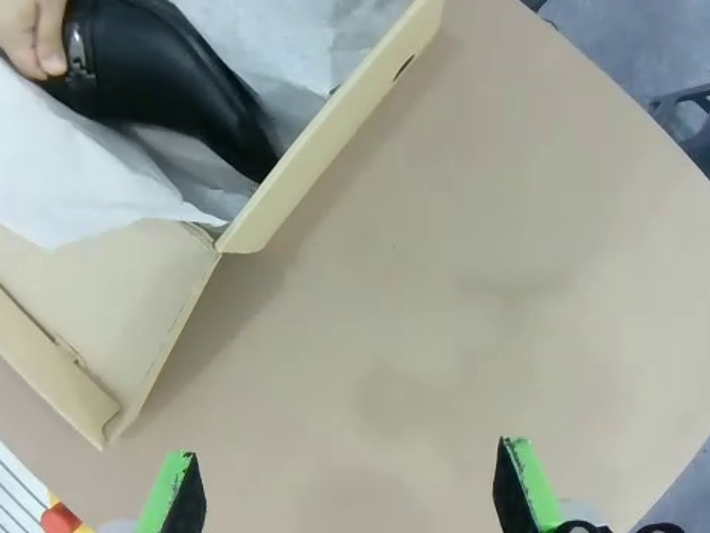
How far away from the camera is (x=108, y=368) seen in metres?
0.409

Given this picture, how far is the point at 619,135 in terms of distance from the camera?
0.375 meters

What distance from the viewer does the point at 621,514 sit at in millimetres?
385

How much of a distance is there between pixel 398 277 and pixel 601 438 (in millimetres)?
203

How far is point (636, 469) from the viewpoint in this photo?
382mm

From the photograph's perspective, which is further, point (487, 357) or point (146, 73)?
point (487, 357)

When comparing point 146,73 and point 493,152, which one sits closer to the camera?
point 146,73

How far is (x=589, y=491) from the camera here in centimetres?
38.8

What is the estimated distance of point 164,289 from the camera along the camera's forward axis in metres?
0.394

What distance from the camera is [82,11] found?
0.955 ft

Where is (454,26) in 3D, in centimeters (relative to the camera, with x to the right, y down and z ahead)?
(7.7, -17.8, 38.4)

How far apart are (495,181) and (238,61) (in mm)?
195

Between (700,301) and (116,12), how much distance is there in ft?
1.502

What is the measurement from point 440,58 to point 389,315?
19.2 centimetres

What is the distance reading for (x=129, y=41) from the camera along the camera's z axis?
0.969 ft

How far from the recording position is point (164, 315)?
396mm

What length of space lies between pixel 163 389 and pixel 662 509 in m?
1.344

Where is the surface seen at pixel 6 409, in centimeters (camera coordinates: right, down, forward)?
(-32.9, 13.6, 44.2)

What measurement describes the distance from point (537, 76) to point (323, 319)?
0.791ft

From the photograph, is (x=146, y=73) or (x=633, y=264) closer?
(x=146, y=73)

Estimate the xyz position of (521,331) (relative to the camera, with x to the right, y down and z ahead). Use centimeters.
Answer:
(12.2, 4.6, 39.0)
